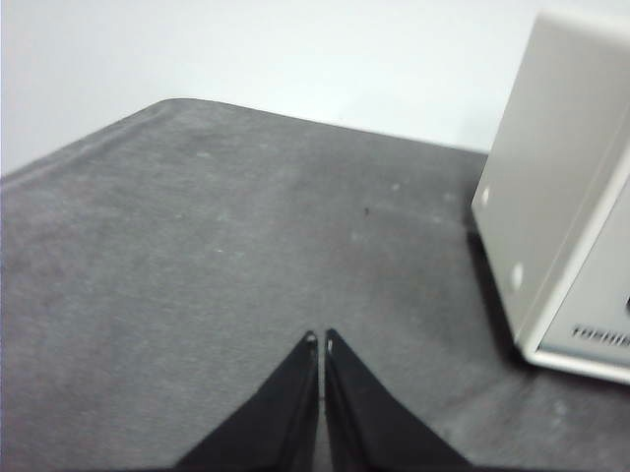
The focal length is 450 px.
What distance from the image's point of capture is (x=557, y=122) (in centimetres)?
28.3

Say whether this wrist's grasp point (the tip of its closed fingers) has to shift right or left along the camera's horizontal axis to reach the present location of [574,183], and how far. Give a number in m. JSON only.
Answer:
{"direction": "right", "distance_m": 0.139}

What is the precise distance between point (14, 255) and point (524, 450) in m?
0.36

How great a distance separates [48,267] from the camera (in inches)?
12.69

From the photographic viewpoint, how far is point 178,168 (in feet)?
1.63

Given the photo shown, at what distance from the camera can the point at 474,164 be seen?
64.5cm

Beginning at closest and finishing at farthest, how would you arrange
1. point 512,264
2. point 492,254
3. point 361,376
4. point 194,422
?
point 361,376, point 194,422, point 512,264, point 492,254

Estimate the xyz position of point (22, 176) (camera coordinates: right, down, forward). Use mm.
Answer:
(-287, -58, 430)

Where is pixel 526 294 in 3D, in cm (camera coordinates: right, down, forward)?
(12.8, 3.6, 28.1)

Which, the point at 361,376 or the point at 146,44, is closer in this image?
the point at 361,376

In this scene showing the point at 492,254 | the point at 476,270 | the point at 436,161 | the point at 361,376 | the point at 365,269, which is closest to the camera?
the point at 361,376

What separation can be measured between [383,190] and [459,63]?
0.25 m

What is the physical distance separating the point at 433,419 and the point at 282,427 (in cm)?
21.0

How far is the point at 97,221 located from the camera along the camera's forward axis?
15.03 inches

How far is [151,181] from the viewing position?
0.46 metres

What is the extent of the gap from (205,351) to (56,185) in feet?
0.86

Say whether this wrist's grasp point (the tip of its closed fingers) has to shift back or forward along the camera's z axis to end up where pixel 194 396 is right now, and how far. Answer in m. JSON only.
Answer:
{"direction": "forward", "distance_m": 0.115}

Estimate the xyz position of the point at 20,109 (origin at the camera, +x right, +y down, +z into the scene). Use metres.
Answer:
(-0.506, -0.213, 0.750)

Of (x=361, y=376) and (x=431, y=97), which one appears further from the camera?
(x=431, y=97)

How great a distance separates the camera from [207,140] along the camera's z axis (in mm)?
582

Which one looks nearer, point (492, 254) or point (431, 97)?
point (492, 254)

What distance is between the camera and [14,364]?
24.9 centimetres

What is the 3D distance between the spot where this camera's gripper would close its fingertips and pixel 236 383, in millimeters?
148

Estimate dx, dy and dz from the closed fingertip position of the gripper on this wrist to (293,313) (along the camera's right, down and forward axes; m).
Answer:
(-0.020, 0.028, 0.185)

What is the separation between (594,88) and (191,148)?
0.43 meters

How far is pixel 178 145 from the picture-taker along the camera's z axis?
55.2 centimetres

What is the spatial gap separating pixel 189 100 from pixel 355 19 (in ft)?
0.94
